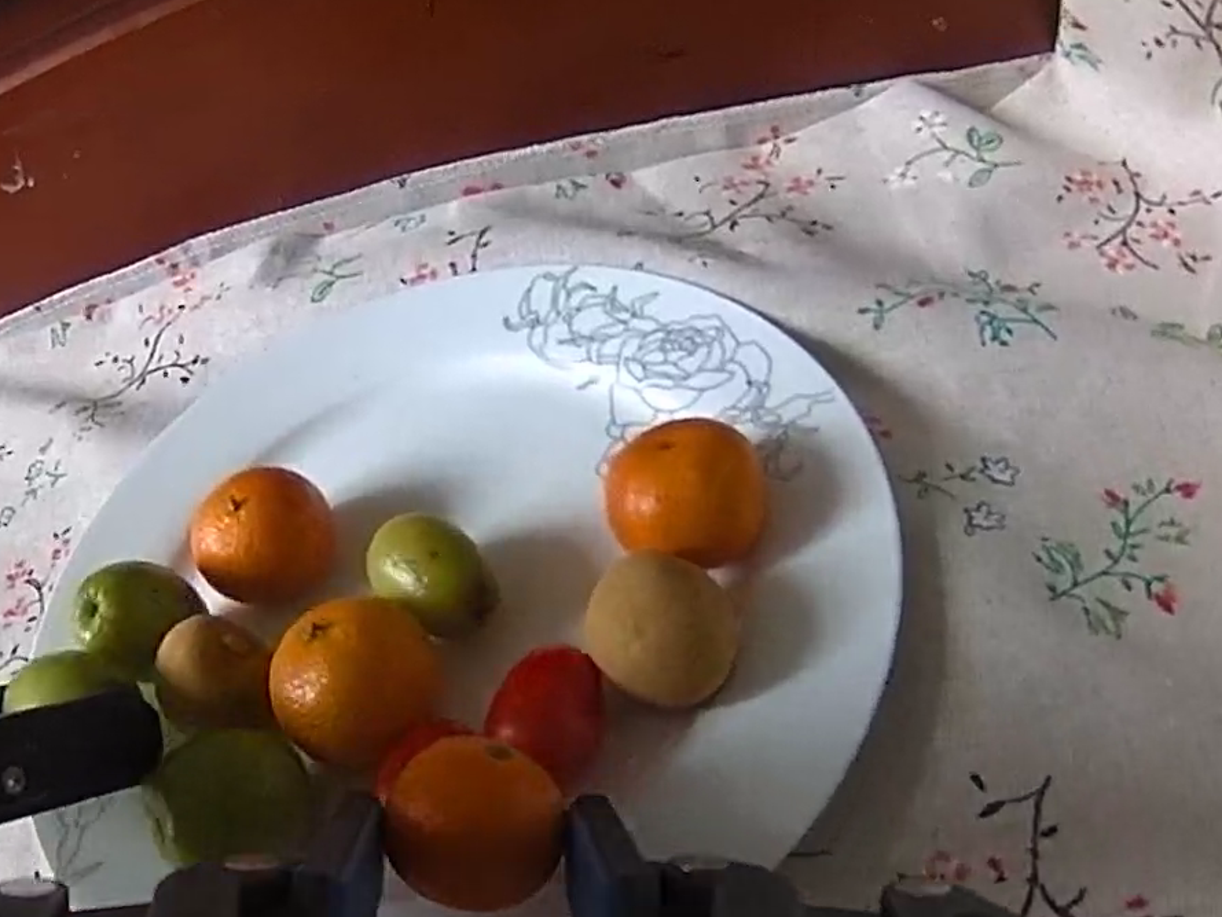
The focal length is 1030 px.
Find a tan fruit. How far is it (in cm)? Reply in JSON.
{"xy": [660, 628], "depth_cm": 17.8}
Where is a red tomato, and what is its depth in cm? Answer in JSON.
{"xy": [549, 704], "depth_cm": 17.9}
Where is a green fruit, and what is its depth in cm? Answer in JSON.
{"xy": [228, 793], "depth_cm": 18.4}
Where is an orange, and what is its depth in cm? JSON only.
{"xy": [474, 822], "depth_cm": 13.5}
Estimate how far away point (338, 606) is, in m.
0.20
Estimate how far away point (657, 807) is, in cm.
17.6
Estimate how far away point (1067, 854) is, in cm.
14.6
